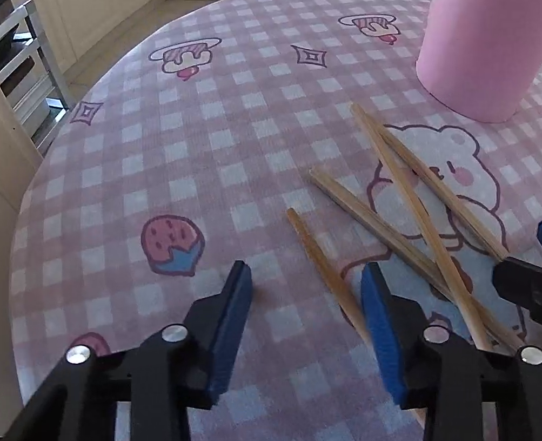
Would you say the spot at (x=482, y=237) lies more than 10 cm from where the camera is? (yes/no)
Yes
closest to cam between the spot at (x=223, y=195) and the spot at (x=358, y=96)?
spot at (x=223, y=195)
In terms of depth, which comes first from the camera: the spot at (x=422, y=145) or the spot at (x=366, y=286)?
spot at (x=366, y=286)
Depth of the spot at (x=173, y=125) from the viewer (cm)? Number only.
17.3
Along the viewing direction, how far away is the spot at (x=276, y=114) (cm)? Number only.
17.4
